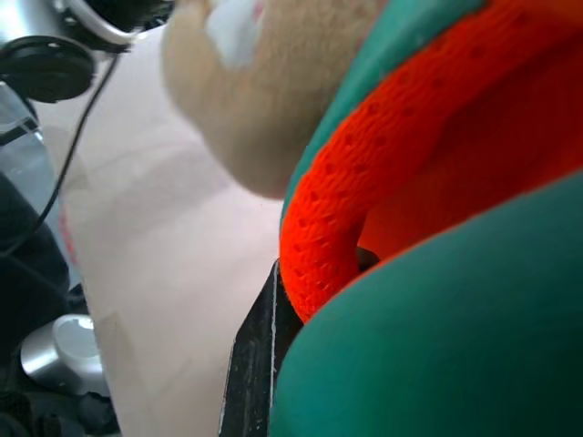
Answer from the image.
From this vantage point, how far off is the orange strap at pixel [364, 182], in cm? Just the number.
6.1

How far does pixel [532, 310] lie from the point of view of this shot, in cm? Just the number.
5.2

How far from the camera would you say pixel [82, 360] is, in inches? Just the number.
15.3

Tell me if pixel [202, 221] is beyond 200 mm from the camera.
Yep.

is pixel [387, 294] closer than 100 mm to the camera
Yep.

